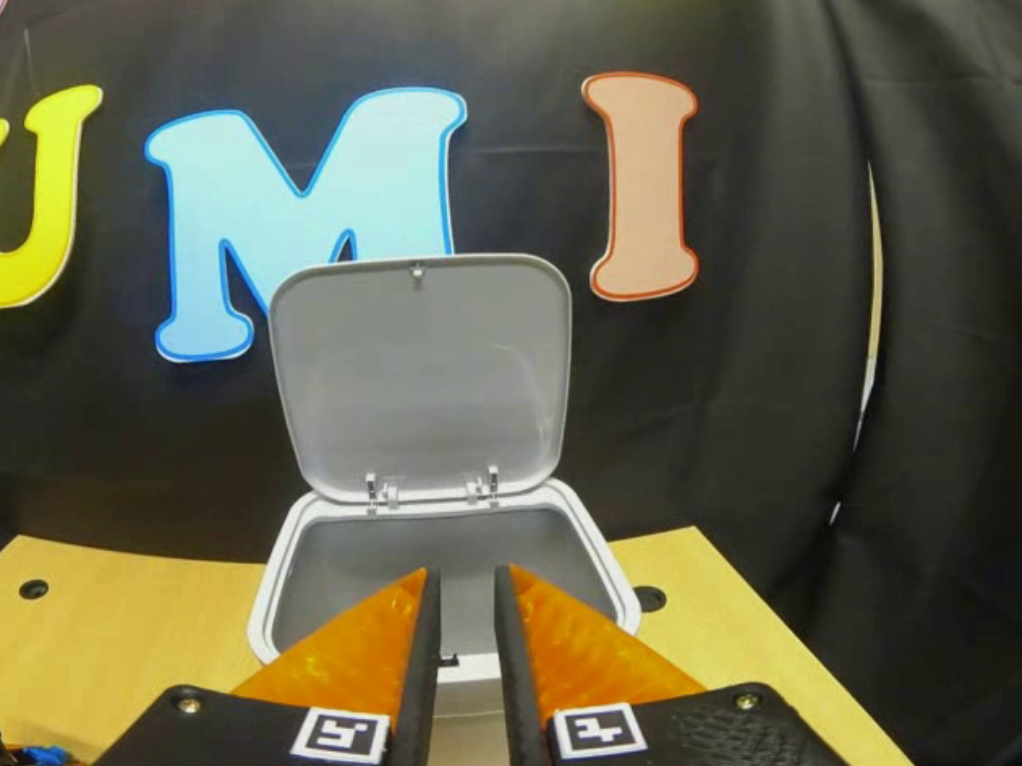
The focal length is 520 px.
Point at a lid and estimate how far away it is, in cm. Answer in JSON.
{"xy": [418, 340], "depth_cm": 31.9}
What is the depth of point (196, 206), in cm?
46.6
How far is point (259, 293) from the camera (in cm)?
49.4
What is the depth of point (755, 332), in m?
0.600
